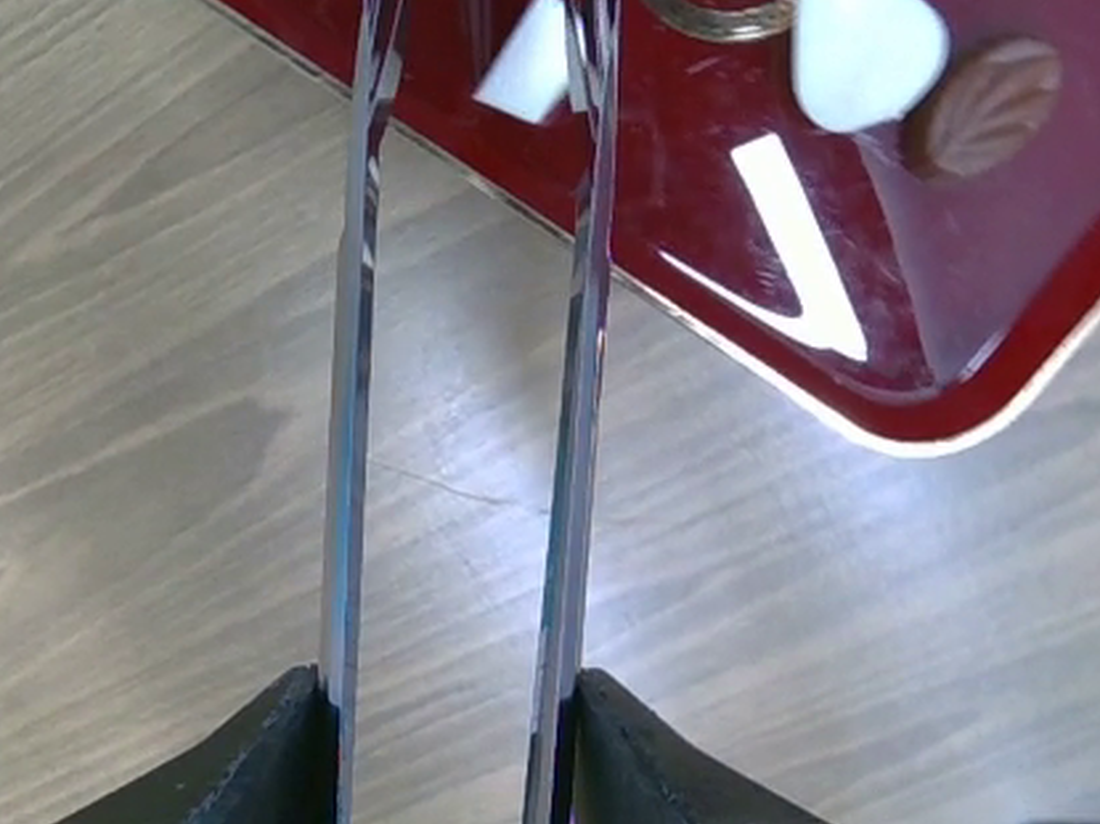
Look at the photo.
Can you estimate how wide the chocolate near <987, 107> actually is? 2.6 centimetres
